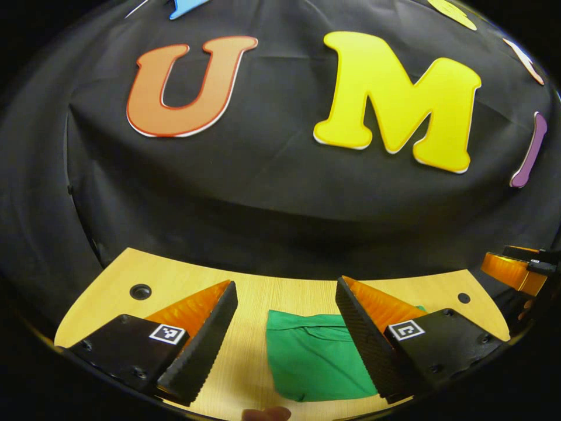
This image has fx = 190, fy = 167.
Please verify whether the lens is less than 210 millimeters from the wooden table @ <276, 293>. no
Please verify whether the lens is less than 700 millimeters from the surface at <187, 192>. yes
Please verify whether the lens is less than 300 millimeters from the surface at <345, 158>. yes
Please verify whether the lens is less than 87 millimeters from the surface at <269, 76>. no
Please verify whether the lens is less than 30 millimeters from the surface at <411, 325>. no
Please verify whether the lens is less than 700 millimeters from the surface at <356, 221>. yes
